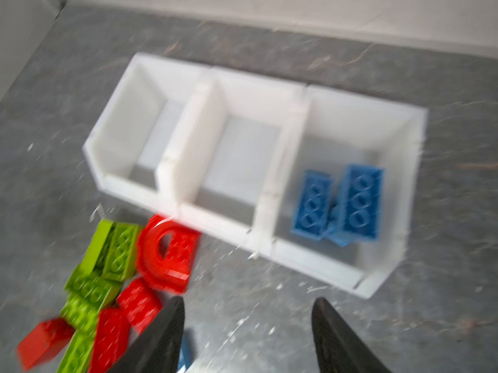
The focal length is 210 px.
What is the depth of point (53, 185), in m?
0.35
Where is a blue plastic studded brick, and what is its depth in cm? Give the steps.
Position in the image: (310, 219)
Edges: (306, 237), (322, 173)
Size in the image = √((322 − 306)² + (237 − 173)²) = 66 px
Physical size ≈ 6.8 cm
Depth = focal length × physical size ÷ size in the image = 210 × 6.8 ÷ 66 = 21.6 cm
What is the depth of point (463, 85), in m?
0.29
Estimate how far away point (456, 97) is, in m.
0.28
